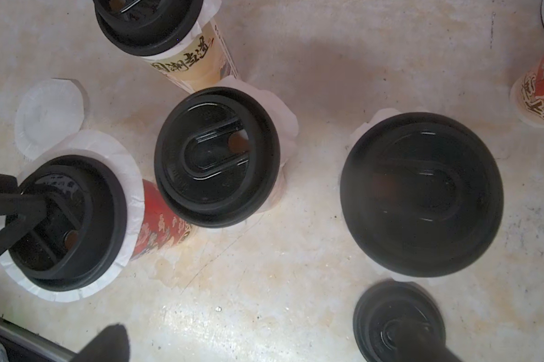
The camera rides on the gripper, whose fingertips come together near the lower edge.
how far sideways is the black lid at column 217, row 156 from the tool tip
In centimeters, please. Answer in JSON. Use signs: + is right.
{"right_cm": -3}
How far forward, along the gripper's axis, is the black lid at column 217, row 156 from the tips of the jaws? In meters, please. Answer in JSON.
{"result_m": 0.12}
